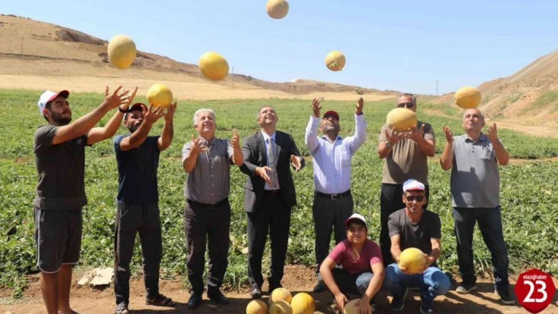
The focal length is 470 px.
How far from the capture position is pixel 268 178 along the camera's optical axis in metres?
4.80

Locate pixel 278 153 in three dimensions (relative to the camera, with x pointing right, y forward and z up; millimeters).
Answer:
(-9, 5277, 34)

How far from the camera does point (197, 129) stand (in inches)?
199

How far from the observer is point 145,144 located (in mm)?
4801

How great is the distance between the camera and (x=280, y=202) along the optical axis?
524 cm

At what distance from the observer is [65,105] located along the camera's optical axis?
431 cm

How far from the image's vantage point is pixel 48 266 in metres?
4.21

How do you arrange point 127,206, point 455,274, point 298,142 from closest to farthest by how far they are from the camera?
point 127,206 → point 455,274 → point 298,142

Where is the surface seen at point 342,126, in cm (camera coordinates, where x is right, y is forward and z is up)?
(327, 2411, 156)

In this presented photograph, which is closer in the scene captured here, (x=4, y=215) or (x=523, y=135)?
(x=4, y=215)

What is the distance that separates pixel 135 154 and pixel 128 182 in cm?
29

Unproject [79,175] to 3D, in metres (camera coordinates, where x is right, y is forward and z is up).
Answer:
(-1.87, 4.38, -0.17)

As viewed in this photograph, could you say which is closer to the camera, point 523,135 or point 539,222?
point 539,222

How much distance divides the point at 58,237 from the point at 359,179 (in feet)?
27.2

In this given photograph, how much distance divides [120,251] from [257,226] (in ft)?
4.82

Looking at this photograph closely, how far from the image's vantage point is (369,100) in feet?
226

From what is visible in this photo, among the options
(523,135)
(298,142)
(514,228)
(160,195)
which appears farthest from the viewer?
(523,135)

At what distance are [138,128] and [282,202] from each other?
1.77 meters

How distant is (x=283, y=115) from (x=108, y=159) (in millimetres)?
17583

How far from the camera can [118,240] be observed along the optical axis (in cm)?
477

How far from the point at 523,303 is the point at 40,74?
68.5 metres

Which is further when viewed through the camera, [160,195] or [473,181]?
[160,195]

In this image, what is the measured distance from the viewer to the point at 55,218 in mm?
4234
